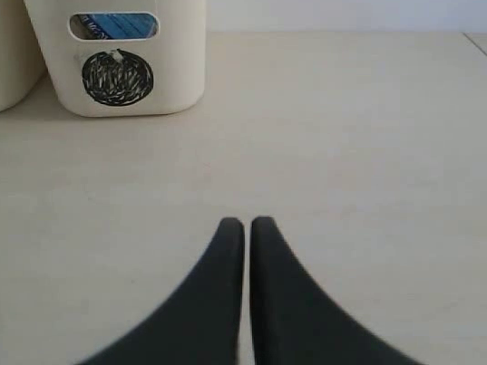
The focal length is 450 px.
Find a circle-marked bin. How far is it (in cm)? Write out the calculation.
Pixel: (160, 66)
Endpoints: (33, 23), (205, 23)
Span in the image = 205 - 33 = 172 px
Real span ≈ 15.7 cm
Depth = focal length * real span / span in the image = 450 * 15.7 / 172 = 41.1 cm
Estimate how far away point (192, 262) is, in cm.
32.3
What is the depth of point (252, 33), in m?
0.663
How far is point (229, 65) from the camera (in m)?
0.578
